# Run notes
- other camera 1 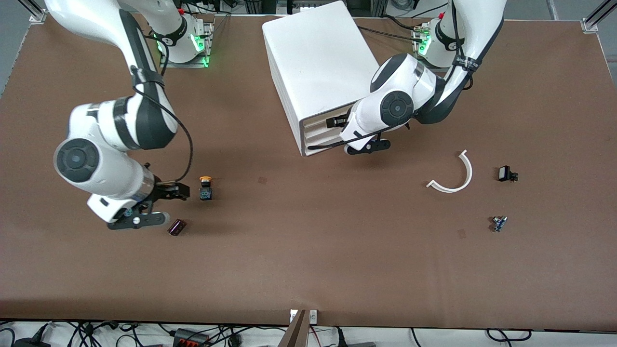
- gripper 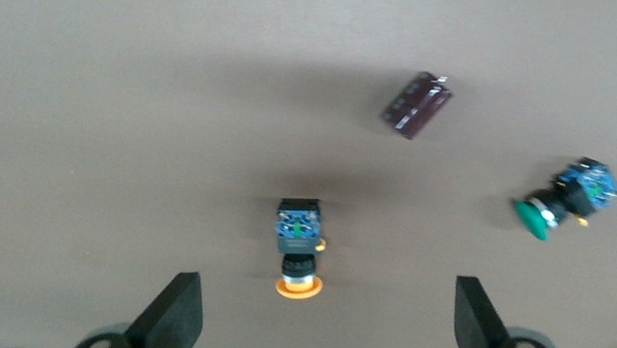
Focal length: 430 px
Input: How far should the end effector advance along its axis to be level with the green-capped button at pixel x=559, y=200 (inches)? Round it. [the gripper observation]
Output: 8 inches
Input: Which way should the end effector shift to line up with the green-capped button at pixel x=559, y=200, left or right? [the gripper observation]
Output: Right
